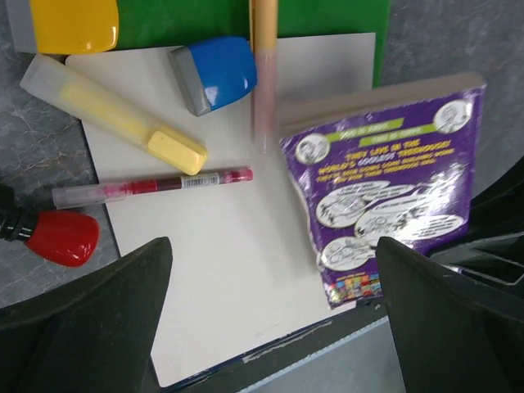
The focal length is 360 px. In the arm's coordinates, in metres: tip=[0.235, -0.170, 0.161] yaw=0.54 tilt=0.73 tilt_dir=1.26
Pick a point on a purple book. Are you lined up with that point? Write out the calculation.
Purple book: at (381, 159)
Going straight down, the gripper lands at: (172, 162)
Offset right in the picture ≈ 0.120 m
Offset up in the picture ≈ 0.002 m
Picture right, in the arm's axes = (cos(yaw), sin(yaw)) = (cos(0.54), sin(0.54)) = (0.858, 0.514)
Picture up, in the arm's axes = (-sin(yaw), cos(yaw)) = (-0.514, 0.858)
Move = offset right × picture right + offset up × picture up = 0.120 × (0.858, 0.514) + 0.002 × (-0.514, 0.858) = (0.102, 0.063) m
New position = tip + move = (0.235, -0.170) + (0.102, 0.063) = (0.337, -0.107) m
Length of the move = √(0.102² + 0.063²) = 0.120 m
Lined up (within 0.02 m)? 0.120 ≥ 0.02, so no
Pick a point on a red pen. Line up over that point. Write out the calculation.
Red pen: at (83, 196)
Going straight down, the gripper lands at: (172, 162)
Offset right in the picture ≈ -0.058 m
Offset up in the picture ≈ -0.017 m
Picture right, in the arm's axes = (cos(yaw), sin(yaw)) = (cos(0.54), sin(0.54)) = (0.858, 0.514)
Picture up, in the arm's axes = (-sin(yaw), cos(yaw)) = (-0.514, 0.858)
Move = offset right × picture right + offset up × picture up = -0.058 × (0.858, 0.514) + (-0.017) × (-0.514, 0.858) = (-0.041, -0.044) m
New position = tip + move = (0.235, -0.170) + (-0.041, -0.044) = (0.194, -0.214) m
Length of the move = √((-0.041)² + (-0.044)²) = 0.060 m
Lined up already (within 0.02 m)? 0.060 ≥ 0.02, so no
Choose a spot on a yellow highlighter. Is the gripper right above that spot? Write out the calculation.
Yellow highlighter: at (51, 82)
Going straight down, the gripper lands at: (172, 162)
Offset right in the picture ≈ -0.059 m
Offset up in the picture ≈ 0.057 m
Picture right, in the arm's axes = (cos(yaw), sin(yaw)) = (cos(0.54), sin(0.54)) = (0.858, 0.514)
Picture up, in the arm's axes = (-sin(yaw), cos(yaw)) = (-0.514, 0.858)
Move = offset right × picture right + offset up × picture up = -0.059 × (0.858, 0.514) + 0.057 × (-0.514, 0.858) = (-0.080, 0.019) m
New position = tip + move = (0.235, -0.170) + (-0.080, 0.019) = (0.155, -0.151) m
Length of the move = √((-0.080)² + 0.019²) = 0.082 m
Lined up (within 0.02 m)? 0.082 ≥ 0.02, so no
